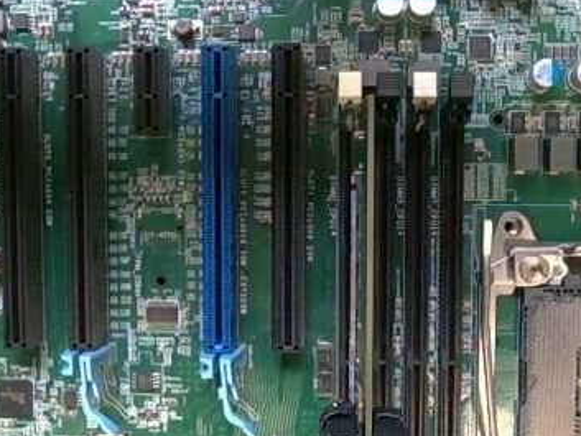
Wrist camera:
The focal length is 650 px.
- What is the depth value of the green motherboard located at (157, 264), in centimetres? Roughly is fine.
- about 20 centimetres
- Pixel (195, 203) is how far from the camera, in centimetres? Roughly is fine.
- about 20 centimetres
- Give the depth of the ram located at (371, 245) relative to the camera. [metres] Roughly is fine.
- about 0.19 metres
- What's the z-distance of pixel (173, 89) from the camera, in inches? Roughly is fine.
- about 8 inches
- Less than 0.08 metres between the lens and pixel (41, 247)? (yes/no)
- no
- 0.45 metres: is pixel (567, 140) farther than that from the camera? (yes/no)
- no
